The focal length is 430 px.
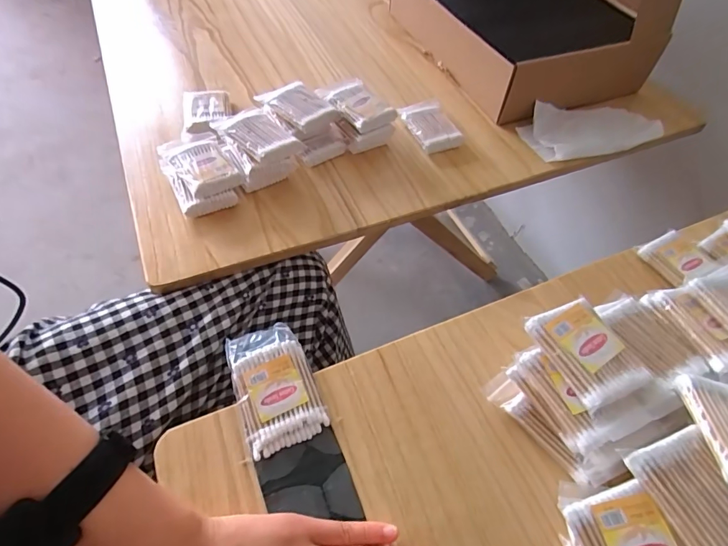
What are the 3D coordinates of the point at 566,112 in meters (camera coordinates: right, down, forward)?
(0.280, -0.223, 0.598)

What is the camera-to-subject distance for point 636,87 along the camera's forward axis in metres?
0.61

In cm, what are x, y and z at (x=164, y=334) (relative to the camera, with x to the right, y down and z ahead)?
(-17.8, 5.5, 38.5)

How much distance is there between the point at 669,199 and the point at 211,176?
86.3 centimetres

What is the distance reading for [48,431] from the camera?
0.734 feet

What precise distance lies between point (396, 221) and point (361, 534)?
0.30m

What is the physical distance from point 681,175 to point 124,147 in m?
0.93

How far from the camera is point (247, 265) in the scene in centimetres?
43.4

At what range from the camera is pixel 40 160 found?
1.27m

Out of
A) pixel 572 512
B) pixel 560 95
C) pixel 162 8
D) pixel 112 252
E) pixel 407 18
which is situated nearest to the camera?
pixel 572 512

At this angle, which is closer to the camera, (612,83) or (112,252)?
(612,83)

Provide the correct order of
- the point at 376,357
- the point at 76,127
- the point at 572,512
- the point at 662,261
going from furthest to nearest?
the point at 76,127 → the point at 662,261 → the point at 376,357 → the point at 572,512

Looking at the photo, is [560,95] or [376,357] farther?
[560,95]

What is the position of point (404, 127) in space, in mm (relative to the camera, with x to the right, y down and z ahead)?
(51, -186, 552)

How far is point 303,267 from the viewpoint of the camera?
18.58 inches

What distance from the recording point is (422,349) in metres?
0.38

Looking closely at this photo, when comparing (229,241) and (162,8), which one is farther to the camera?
(162,8)

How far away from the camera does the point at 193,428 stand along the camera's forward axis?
33.1 centimetres

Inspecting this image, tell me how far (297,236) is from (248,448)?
8.42 inches

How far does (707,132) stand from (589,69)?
362 millimetres

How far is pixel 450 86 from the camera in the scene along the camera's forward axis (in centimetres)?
63.4

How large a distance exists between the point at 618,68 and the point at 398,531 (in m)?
0.60

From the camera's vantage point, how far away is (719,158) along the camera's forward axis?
76.5 centimetres
